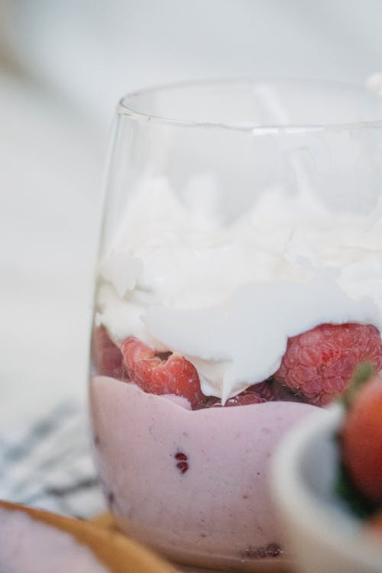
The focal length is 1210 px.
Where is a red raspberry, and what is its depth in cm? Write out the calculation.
Location: (162, 372)
Endpoints: (121, 349), (205, 398)
Span in the image = √((205 - 121)² + (398 - 349)²) = 97 px
Physical span ≈ 2.1 cm
Distance = focal length × physical span / span in the image = 1210 × 2.1 / 97 = 26.2 cm
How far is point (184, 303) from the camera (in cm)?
25.9
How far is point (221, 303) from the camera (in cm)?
25.5
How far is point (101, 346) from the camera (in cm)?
28.8
